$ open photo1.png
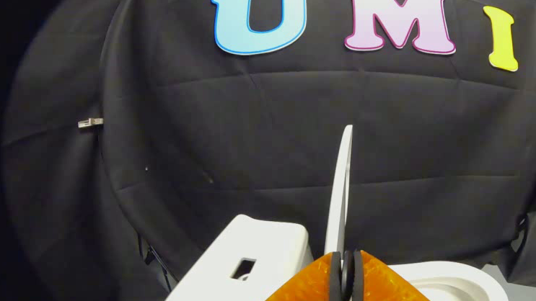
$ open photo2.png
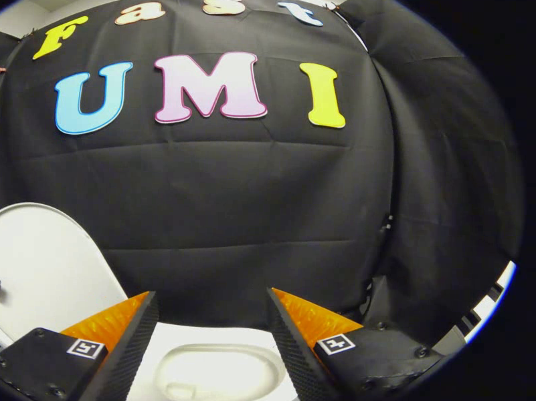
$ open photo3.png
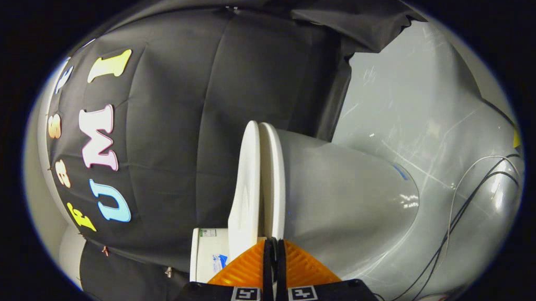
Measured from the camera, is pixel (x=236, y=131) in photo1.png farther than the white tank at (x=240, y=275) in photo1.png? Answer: yes
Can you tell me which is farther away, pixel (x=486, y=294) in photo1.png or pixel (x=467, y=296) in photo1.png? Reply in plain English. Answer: Pixel (x=467, y=296) in photo1.png, by depth.
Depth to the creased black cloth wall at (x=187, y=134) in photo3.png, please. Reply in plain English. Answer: Roughly 66.8 cm.
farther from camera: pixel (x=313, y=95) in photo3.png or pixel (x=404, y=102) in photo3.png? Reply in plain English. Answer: Pixel (x=313, y=95) in photo3.png lies farther out.
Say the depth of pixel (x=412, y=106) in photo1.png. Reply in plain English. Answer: Its depth is about 61.5 cm.
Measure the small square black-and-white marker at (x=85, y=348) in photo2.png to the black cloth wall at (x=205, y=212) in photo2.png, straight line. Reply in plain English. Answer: roughly 65.7 cm
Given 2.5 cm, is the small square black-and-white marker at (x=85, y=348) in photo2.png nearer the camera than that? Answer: no
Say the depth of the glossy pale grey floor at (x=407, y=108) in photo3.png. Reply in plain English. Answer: 35.4 cm or so.
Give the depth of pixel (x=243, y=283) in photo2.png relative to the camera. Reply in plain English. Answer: Estimated at 76.3 cm.
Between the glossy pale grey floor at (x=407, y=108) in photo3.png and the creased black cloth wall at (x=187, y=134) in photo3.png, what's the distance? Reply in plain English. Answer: It's about 79.3 cm.
